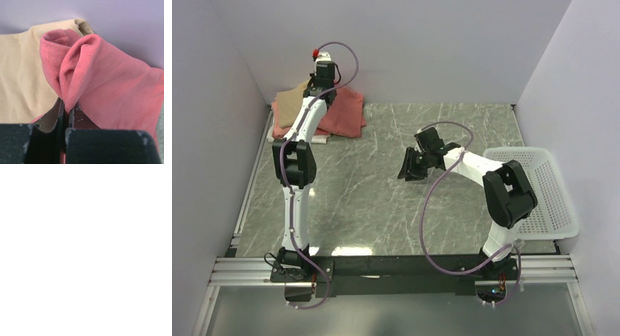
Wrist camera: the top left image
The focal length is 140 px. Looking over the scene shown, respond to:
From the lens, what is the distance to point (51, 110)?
10.2 cm

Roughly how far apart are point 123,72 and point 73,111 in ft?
0.34

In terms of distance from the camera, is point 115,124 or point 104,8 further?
point 115,124

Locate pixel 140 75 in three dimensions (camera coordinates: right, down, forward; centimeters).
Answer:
(8.3, -1.0, 20.8)

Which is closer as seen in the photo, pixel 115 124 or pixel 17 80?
pixel 115 124

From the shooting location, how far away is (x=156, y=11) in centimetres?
14.8

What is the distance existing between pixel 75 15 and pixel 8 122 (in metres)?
0.20

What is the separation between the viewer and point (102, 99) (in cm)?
17.5

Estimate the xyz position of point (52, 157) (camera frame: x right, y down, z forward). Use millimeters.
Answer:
(-13, 32, 60)

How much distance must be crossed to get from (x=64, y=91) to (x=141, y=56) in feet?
0.57

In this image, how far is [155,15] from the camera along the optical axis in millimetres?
154

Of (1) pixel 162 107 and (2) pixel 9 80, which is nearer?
(2) pixel 9 80

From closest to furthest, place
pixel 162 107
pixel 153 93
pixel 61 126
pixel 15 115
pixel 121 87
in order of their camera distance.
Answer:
pixel 61 126 < pixel 121 87 < pixel 15 115 < pixel 153 93 < pixel 162 107

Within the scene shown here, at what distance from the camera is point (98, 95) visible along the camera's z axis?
0.553 ft

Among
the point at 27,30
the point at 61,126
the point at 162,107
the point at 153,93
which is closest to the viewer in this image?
the point at 61,126

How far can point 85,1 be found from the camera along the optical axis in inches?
6.51

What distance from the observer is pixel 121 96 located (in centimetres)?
20.1

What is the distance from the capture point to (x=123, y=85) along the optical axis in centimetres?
19.4

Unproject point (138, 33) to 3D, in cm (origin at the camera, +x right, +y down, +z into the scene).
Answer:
(7.3, -6.3, 18.7)

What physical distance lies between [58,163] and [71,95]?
50mm

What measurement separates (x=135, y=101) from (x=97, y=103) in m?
0.09

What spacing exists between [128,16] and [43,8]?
0.382 ft

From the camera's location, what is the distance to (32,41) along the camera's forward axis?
0.839 feet
